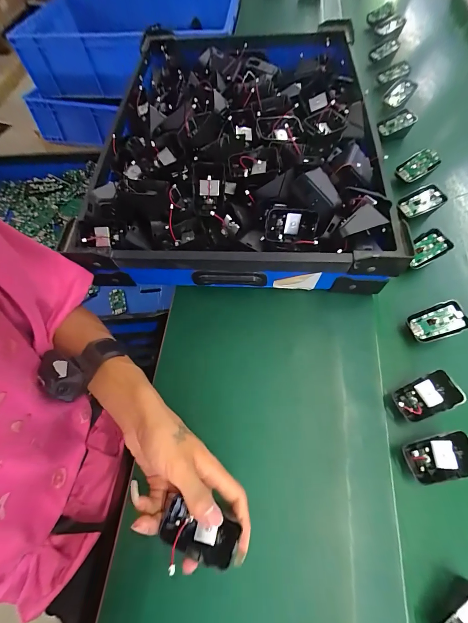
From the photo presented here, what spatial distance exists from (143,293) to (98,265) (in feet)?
0.708

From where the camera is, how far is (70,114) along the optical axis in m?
0.978

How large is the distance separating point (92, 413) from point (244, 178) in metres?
0.416

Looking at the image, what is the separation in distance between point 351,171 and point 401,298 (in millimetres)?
199

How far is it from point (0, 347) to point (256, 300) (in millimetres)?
302

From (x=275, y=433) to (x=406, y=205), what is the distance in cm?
42.6

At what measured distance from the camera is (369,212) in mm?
359

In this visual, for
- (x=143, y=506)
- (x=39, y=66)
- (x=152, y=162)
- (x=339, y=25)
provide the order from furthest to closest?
(x=39, y=66), (x=339, y=25), (x=152, y=162), (x=143, y=506)

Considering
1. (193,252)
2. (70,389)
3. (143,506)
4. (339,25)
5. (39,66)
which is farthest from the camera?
(39,66)

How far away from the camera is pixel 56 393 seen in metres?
0.284

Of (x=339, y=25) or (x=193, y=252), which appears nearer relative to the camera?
(x=193, y=252)

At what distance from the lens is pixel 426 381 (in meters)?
0.344

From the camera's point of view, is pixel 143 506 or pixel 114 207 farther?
pixel 114 207

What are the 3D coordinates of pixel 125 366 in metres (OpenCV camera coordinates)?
(-0.123, 0.063, 0.319)

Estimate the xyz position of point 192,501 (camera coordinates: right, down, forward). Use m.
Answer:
(-0.035, 0.163, 0.241)

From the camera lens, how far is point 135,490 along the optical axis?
253mm

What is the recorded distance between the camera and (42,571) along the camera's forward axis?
370mm

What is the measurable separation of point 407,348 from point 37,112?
4.524 feet

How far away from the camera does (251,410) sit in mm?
399

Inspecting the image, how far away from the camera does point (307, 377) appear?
1.293ft

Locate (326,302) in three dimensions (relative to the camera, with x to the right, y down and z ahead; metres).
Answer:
(0.139, -0.014, 0.419)

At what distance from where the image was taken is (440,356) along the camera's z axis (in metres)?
0.436

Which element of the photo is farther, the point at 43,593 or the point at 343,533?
the point at 43,593
